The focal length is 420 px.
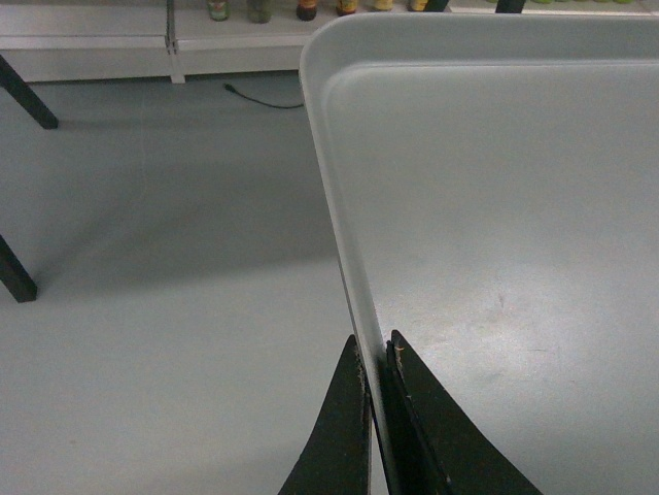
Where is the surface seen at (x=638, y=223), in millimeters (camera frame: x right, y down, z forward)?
(100, -10, 136)

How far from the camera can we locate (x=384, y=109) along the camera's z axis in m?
0.15

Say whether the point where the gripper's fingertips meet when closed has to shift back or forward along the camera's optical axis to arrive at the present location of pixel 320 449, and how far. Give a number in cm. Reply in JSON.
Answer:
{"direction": "back", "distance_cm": 3.6}

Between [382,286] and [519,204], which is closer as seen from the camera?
[382,286]

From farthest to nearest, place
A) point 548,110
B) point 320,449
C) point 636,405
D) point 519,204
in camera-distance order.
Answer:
point 548,110 → point 519,204 → point 636,405 → point 320,449

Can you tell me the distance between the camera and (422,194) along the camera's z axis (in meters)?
0.13

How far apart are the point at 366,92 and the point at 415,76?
0.02 m

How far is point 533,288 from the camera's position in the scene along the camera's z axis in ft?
0.38

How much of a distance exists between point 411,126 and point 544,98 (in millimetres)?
62

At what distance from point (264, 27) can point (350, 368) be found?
1450 millimetres

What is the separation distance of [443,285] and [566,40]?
13.5cm

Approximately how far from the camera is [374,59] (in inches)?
6.16

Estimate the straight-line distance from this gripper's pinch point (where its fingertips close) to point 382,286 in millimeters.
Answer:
18

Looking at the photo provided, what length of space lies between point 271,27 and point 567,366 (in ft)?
4.73

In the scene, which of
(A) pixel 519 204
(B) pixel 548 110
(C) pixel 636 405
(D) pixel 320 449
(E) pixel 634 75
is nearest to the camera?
(D) pixel 320 449

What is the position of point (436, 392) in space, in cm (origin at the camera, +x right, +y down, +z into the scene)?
(1.8, 2.5, 7.5)

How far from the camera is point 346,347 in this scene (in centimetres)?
8.5

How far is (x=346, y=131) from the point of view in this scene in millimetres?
141

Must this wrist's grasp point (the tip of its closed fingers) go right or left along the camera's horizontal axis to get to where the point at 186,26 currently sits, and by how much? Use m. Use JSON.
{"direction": "left", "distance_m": 0.468}

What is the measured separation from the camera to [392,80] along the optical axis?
0.16m

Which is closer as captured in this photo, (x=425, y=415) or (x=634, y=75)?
(x=425, y=415)

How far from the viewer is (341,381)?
7.8cm

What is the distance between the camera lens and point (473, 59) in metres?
0.17

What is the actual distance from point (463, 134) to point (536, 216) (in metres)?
0.04

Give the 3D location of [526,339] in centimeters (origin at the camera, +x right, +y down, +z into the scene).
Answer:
(5.0, 2.3, 10.8)

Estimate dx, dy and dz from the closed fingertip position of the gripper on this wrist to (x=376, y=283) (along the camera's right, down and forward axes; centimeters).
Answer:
(0.2, -1.5, 1.1)

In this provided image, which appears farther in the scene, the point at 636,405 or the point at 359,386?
the point at 636,405
